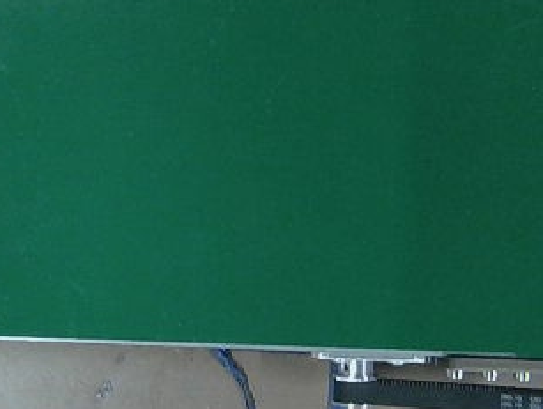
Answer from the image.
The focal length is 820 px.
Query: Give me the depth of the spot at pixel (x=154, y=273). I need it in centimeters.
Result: around 34.0 cm
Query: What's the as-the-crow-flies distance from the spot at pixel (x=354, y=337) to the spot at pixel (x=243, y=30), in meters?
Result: around 0.136 m
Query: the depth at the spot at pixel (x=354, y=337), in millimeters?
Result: around 341 mm
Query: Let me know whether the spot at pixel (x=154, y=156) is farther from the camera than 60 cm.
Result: no
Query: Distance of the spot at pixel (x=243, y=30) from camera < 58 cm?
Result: yes
